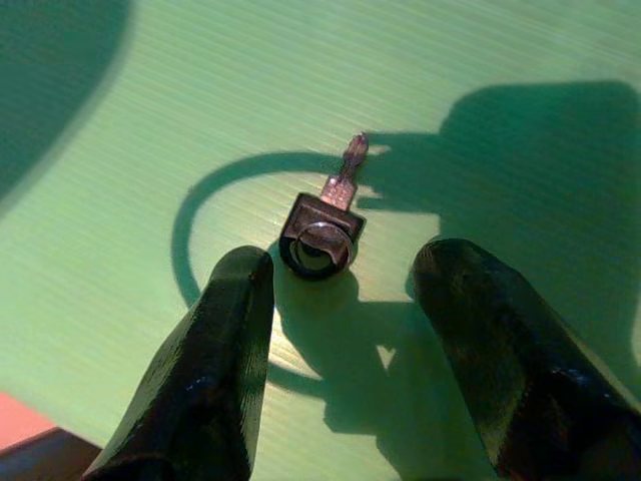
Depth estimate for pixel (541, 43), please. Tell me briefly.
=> The distance from the camera to pixel (541, 43) is 4.3 inches.
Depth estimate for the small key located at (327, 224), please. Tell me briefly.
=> The distance from the camera to the small key located at (327, 224) is 4.4 inches.
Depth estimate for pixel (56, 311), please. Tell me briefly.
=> The distance from the camera to pixel (56, 311) is 5.3 inches.
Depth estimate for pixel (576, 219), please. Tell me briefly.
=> The distance from the camera to pixel (576, 219) is 4.2 inches.
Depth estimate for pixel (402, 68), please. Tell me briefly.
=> The distance from the camera to pixel (402, 68) is 4.5 inches.
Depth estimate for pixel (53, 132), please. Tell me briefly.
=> The distance from the camera to pixel (53, 132) is 5.3 inches.
